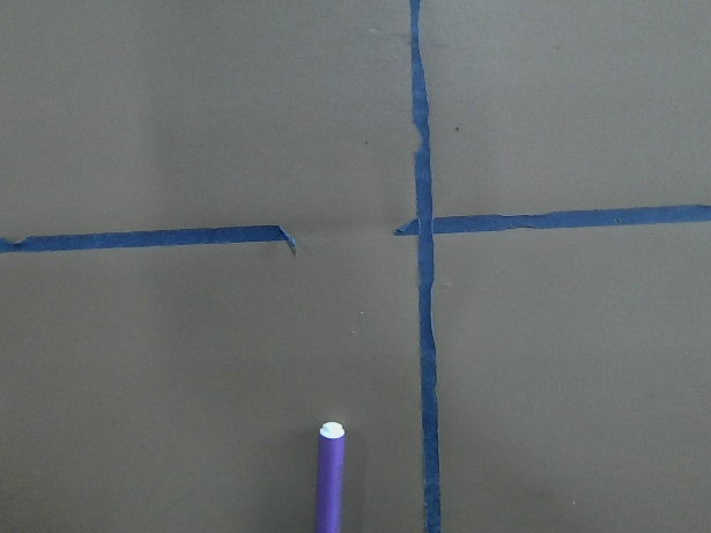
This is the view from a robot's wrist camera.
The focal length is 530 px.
* **point x=454, y=300 to point x=661, y=337 dist (centimeters):** 12.5
* **point x=130, y=267 camera range (centimeters):** 34.3
* **spatial distance point x=17, y=320 to point x=349, y=127 (centimeters):** 25.1
